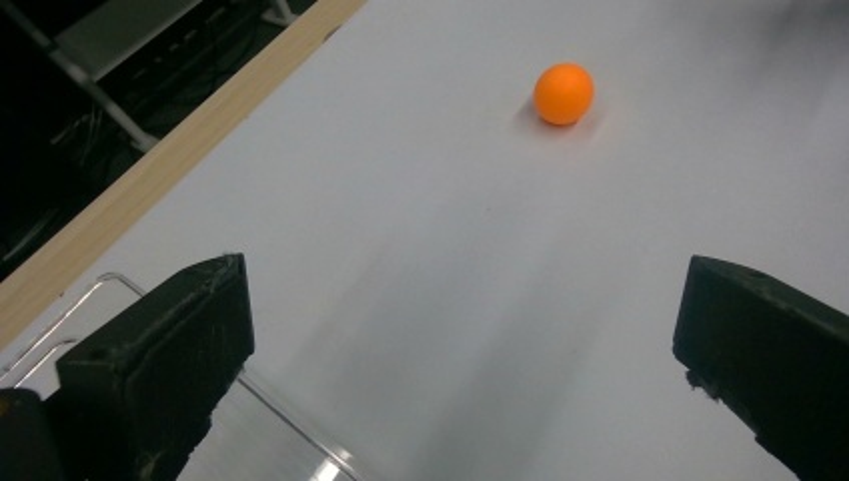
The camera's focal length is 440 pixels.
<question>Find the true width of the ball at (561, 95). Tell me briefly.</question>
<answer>Around 39 millimetres, I'd say.</answer>
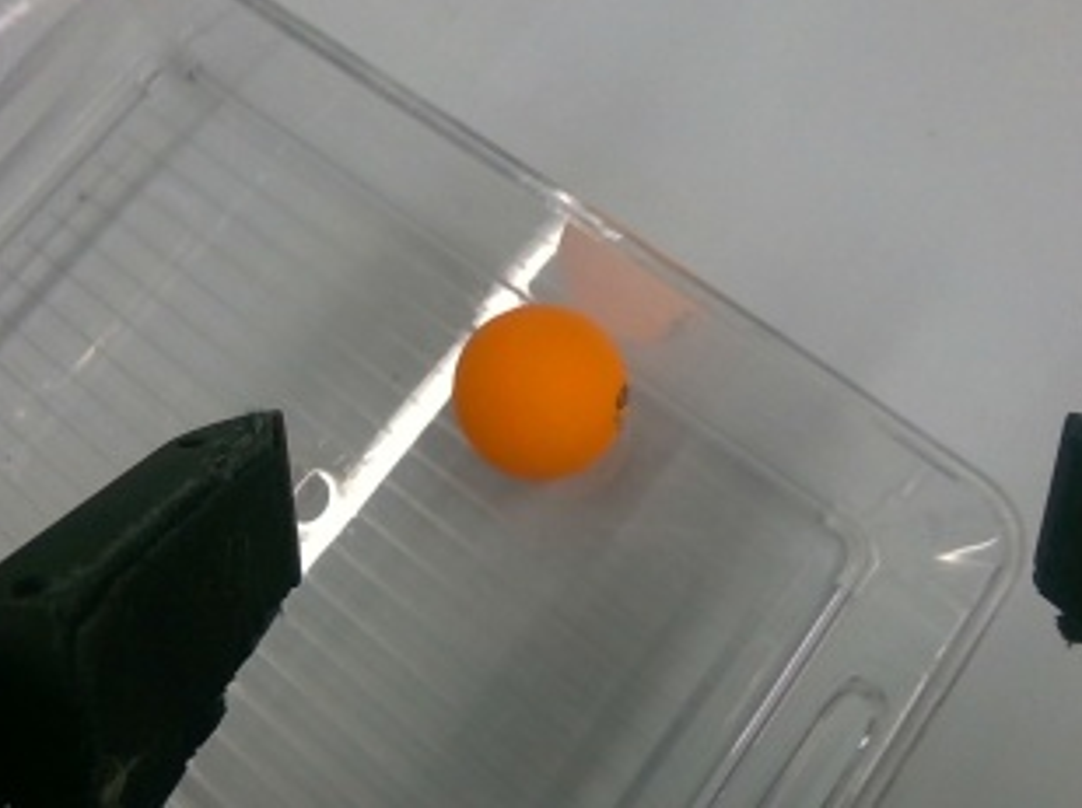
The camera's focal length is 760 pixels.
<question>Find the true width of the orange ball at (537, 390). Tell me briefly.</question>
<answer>Around 38 millimetres, I'd say.</answer>
